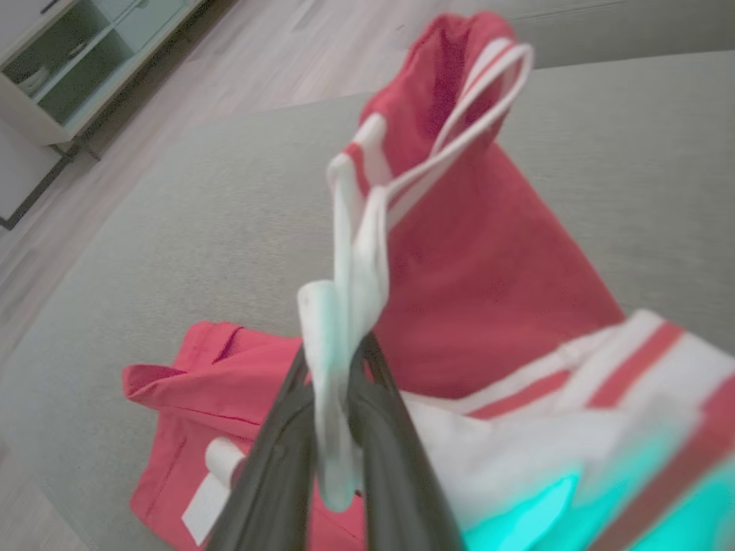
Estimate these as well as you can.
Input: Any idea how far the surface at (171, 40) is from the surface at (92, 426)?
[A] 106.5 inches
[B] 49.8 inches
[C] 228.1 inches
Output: A
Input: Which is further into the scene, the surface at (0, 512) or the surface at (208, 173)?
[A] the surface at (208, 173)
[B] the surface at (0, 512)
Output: B
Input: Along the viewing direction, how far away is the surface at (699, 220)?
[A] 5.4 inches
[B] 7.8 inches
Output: B
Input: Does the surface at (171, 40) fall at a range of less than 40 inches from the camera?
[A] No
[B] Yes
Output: A
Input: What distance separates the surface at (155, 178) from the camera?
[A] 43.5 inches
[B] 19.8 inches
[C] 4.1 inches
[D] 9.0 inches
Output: B
